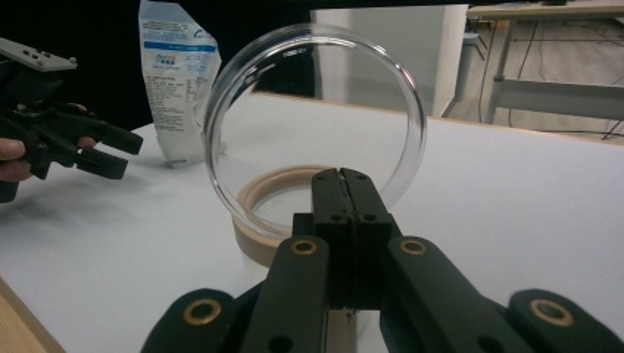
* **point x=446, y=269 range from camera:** 0.06 metres.
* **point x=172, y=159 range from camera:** 0.41 metres.
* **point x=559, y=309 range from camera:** 0.05 metres.
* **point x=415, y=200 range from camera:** 0.33 metres.
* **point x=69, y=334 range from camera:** 0.22 metres.
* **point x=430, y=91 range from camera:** 1.74 metres.
